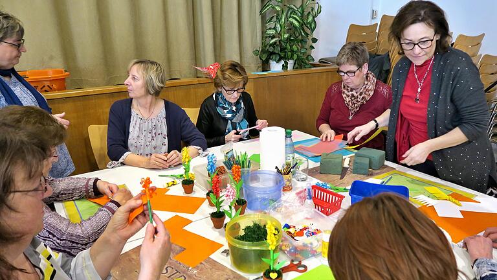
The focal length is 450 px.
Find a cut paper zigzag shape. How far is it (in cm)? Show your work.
Location: (189, 242)
Edges: (167, 220), (206, 258)
Apparent size = √((206 - 167)² + (258 - 220)²) = 54 px
Real size ≈ 20.0 cm
Distance = focal length × real size / apparent size = 450 × 20.0 / 54 = 166.7 cm
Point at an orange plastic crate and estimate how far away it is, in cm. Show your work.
Location: (46, 79)
Edges: (19, 74), (65, 80)
Apparent size = √((65 - 19)² + (80 - 74)²) = 46 px
Real size ≈ 29.8 cm
Distance = focal length × real size / apparent size = 450 × 29.8 / 46 = 291.5 cm
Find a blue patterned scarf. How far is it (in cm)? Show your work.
Location: (232, 114)
Edges: (217, 91), (247, 137)
Apparent size = √((247 - 217)² + (137 - 91)²) = 55 px
Real size ≈ 35.8 cm
Distance = focal length × real size / apparent size = 450 × 35.8 / 55 = 292.9 cm
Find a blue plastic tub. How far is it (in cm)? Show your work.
Location: (373, 190)
Edges: (349, 191), (408, 189)
Apparent size = √((408 - 349)² + (191 - 189)²) = 59 px
Real size ≈ 23.7 cm
Distance = focal length × real size / apparent size = 450 × 23.7 / 59 = 180.8 cm
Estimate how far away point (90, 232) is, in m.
1.685
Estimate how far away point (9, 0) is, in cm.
293.2
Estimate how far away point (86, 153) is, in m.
3.073
